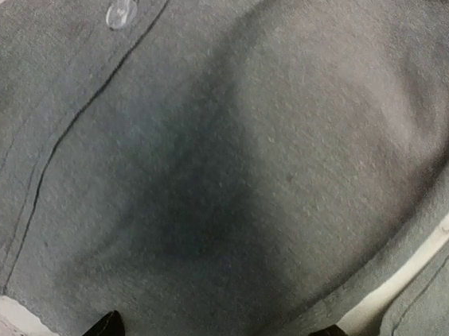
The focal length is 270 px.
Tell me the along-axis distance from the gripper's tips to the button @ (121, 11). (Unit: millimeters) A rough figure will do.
Approximately 51 mm.
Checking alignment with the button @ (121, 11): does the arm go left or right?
Left.
